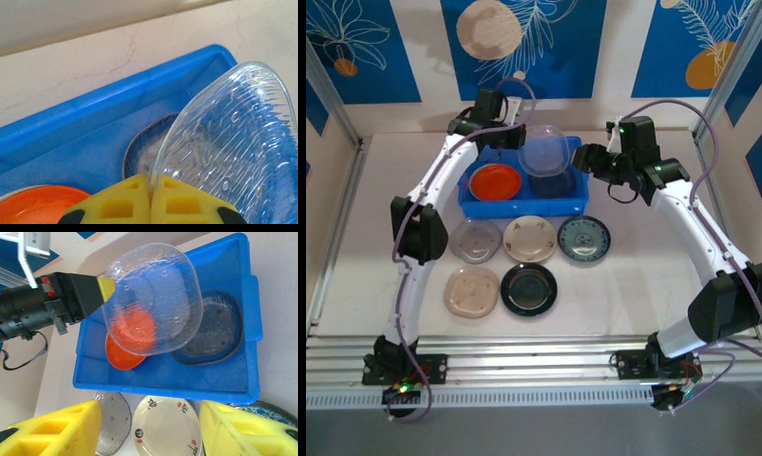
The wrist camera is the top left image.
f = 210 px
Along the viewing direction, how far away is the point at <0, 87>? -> Somewhere near 25.6 cm.
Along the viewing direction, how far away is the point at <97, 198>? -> Somewhere near 7.1 cm.
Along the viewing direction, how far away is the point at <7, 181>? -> Somewhere near 22.4 cm.
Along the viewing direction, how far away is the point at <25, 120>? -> Somewhere near 16.2 cm.
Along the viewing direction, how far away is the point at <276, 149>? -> Somewhere near 17.4 cm.
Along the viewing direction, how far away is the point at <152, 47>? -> Somewhere near 33.4 cm.
